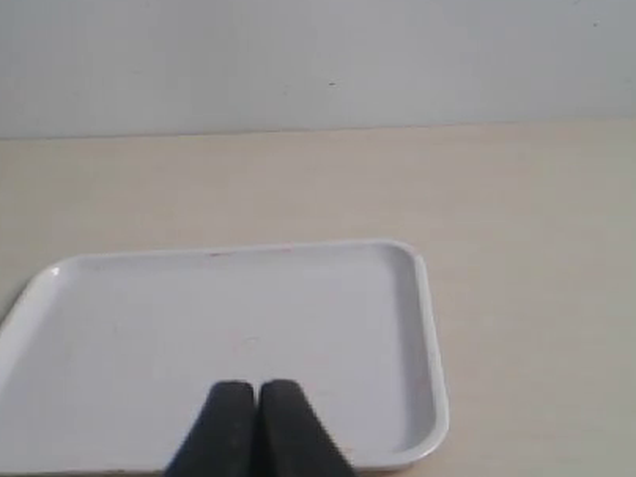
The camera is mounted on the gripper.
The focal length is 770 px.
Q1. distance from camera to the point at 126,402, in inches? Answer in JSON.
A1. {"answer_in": 16.3}

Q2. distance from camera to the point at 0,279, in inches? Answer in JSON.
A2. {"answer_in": 21.2}

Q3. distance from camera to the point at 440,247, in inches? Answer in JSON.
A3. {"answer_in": 20.6}

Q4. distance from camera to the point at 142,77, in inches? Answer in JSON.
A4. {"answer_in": 27.9}

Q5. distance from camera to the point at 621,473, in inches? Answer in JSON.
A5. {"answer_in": 14.0}

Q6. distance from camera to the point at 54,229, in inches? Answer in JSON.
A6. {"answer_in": 23.4}

